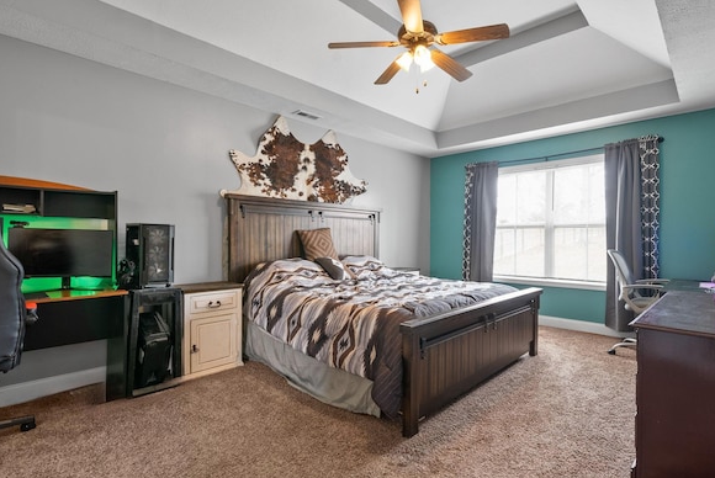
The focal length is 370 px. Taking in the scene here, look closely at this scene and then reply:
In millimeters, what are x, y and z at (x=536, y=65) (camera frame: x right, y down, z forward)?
(1993, -1918, 4088)

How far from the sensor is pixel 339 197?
477cm

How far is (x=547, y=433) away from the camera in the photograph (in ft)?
7.14

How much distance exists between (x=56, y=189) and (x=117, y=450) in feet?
6.05

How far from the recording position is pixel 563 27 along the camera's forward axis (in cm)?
363

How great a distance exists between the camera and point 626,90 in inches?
151

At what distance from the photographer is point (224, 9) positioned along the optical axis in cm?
301

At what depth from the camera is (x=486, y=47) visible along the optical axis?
419 cm

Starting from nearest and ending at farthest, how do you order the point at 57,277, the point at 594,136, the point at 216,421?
1. the point at 216,421
2. the point at 57,277
3. the point at 594,136

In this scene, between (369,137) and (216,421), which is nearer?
(216,421)

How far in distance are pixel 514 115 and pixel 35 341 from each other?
16.9ft

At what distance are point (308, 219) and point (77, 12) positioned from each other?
2561 mm

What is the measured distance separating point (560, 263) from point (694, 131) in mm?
1982

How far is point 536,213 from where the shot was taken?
5.07 m

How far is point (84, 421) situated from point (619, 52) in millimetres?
5399

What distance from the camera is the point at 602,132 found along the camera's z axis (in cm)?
438

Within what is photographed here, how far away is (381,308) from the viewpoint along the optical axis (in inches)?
94.7

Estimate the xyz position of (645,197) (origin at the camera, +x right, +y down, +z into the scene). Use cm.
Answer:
(318, -45, 400)

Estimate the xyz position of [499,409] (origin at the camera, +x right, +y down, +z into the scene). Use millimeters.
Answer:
(968, 1159, 2477)

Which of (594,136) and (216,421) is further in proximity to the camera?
(594,136)

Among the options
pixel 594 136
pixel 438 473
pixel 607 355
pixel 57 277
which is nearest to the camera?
pixel 438 473

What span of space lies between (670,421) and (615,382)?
1590 mm
